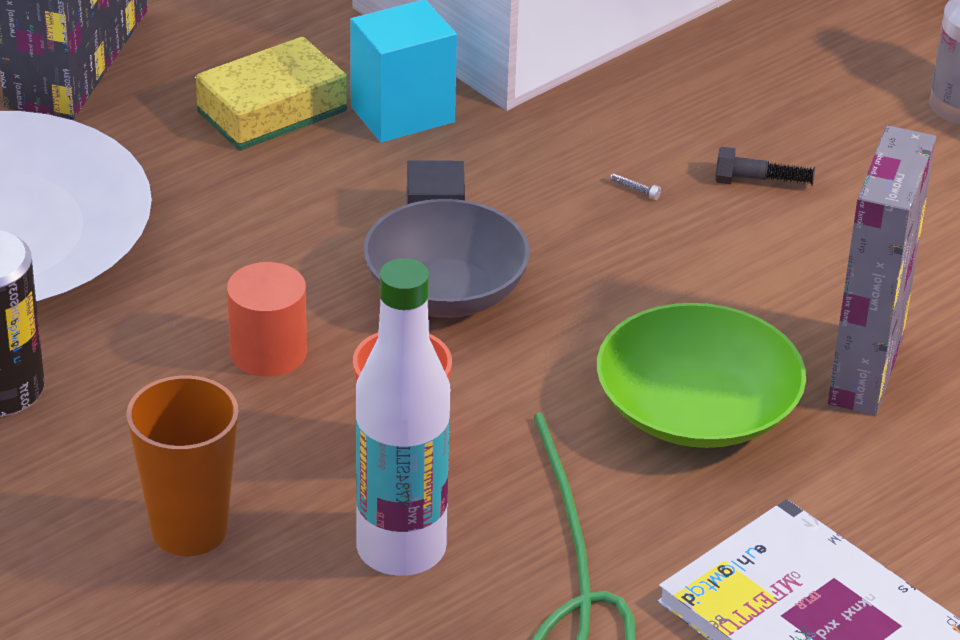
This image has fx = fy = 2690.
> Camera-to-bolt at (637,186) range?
Along the camera's viewing axis, the bolt at (637,186) is 210 centimetres out.
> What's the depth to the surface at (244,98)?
The distance from the camera to the surface at (244,98) comes out to 213 centimetres.
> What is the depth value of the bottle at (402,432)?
Along the camera's viewing axis, the bottle at (402,432) is 169 centimetres out.
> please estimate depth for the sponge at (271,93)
The scene depth at the sponge at (271,93) is 213 centimetres.
